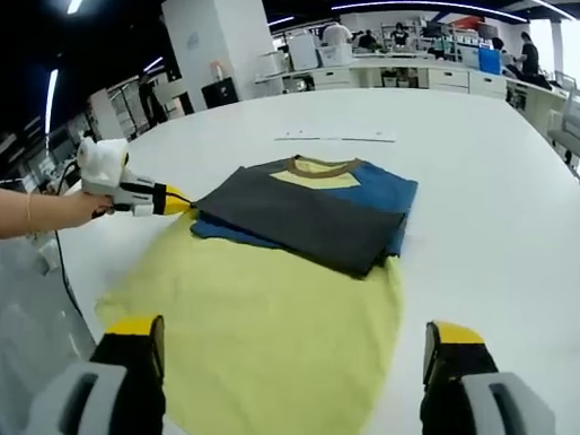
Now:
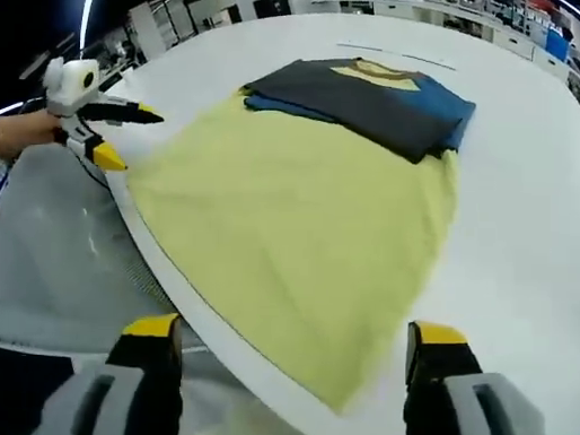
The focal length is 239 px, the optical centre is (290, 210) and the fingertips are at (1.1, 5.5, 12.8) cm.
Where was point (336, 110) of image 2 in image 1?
[278, 232]
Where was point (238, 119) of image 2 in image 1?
[187, 249]
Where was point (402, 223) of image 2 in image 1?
[348, 348]
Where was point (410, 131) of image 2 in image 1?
[352, 243]
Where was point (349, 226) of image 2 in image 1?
[299, 361]
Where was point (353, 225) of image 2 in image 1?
[303, 359]
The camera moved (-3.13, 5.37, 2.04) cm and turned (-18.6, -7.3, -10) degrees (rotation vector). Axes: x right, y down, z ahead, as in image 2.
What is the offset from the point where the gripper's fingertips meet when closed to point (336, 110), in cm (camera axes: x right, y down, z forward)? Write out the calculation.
In image 1: (278, 232)
Lens distortion: too large to triangulate
Depth by eye ≈ 27.0 cm
Right of the camera ≈ 5.7 cm
Down from the camera ≈ -12.2 cm
Offset = (right, down, depth) - fingertips = (5.7, -12.2, 27.0) - (1.1, 5.5, 12.8) = (4.6, -17.7, 14.2) cm
Would the fingertips close on that exact spot? no
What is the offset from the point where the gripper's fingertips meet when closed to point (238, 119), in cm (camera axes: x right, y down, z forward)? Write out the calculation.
In image 1: (187, 249)
Lens distortion: too large to triangulate
Depth by eye ≈ 30.9 cm
Right of the camera ≈ -7.2 cm
Down from the camera ≈ -12.6 cm
Offset = (right, down, depth) - fingertips = (-7.2, -12.6, 30.9) - (1.1, 5.5, 12.8) = (-8.3, -18.1, 18.1) cm
Would the fingertips close on that exact spot? no
